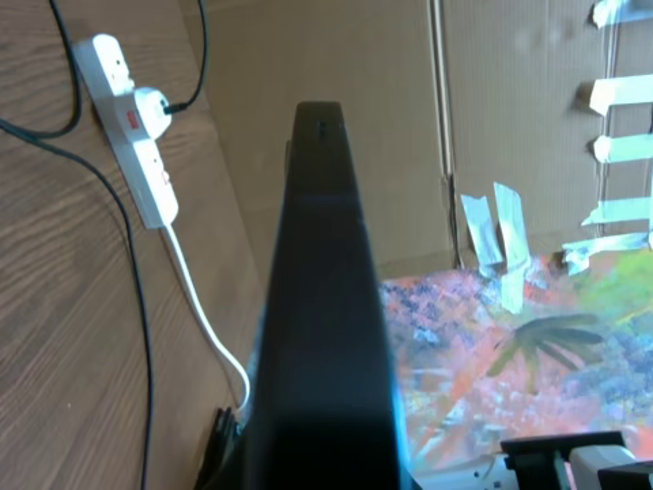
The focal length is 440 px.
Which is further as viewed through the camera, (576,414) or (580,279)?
(576,414)

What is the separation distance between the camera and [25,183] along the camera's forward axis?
1.095ft

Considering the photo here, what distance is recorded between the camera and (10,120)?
33.0 cm

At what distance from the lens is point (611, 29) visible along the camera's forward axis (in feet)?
2.605

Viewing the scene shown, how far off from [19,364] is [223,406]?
30.1 centimetres

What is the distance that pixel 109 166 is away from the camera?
0.457 m

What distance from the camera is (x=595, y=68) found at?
0.823 metres

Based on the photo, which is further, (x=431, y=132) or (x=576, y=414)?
(x=576, y=414)

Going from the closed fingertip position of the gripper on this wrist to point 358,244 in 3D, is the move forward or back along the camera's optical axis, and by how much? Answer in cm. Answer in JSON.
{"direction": "back", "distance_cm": 1.7}

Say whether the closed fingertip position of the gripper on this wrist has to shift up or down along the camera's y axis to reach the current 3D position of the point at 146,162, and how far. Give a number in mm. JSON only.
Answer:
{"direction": "up", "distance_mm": 125}

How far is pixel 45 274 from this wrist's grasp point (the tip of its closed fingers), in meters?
0.327

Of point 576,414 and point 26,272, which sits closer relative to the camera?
point 26,272

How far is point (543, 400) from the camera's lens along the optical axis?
1.178 meters

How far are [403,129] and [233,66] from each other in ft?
1.134

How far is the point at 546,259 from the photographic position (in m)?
0.994

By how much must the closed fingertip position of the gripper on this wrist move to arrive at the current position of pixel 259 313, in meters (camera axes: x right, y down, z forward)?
(-0.138, 0.109, 0.823)

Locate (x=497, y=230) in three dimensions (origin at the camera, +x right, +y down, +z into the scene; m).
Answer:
(0.371, -0.031, 0.962)

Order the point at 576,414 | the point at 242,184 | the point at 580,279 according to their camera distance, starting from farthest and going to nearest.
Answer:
1. the point at 576,414
2. the point at 580,279
3. the point at 242,184

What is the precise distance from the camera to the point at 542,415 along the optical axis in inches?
47.28

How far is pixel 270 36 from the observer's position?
800mm

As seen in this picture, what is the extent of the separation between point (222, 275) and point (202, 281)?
3.68 inches

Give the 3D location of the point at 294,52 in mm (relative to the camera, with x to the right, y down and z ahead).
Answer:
(-59, -354, 811)

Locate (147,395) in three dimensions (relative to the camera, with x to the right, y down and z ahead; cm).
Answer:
(-18.5, 15.5, 45.3)

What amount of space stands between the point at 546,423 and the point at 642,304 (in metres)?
0.413

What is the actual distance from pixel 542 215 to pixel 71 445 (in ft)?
3.036

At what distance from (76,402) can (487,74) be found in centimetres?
82.3

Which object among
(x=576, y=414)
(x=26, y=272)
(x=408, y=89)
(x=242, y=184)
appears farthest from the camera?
(x=576, y=414)
